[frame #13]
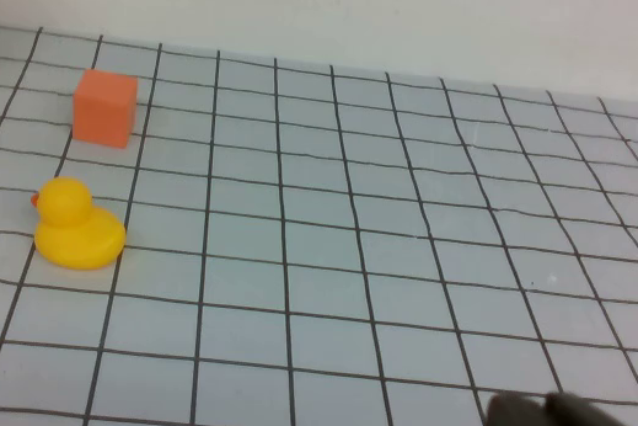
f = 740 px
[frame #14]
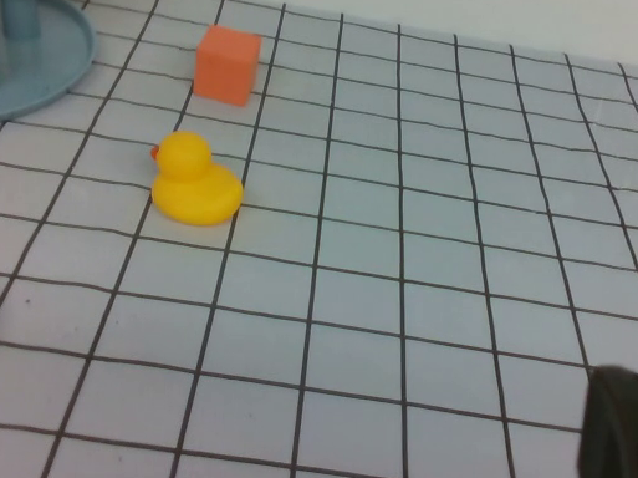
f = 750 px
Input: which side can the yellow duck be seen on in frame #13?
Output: Left
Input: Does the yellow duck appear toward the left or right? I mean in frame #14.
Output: Left
